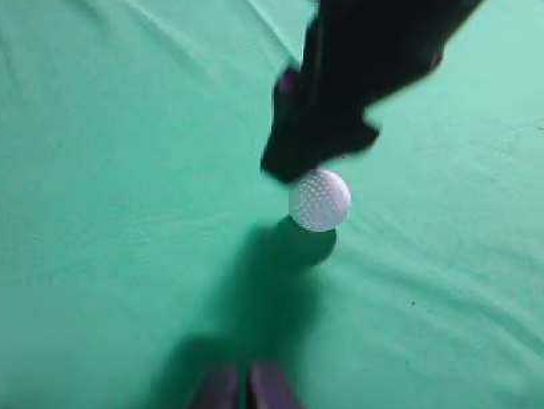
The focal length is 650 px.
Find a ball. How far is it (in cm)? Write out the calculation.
Position in the image: (319, 197)
Edge pixels: (297, 223), (343, 178)
Apparent span = √((343 - 297)² + (223 - 178)²) = 64 px
Real span ≈ 4.0 cm
Distance = focal length × real span / apparent span = 650 × 4.0 / 64 = 40.6 cm
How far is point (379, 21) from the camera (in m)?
0.270
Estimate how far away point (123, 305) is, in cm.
38.5
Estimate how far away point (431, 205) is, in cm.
44.7
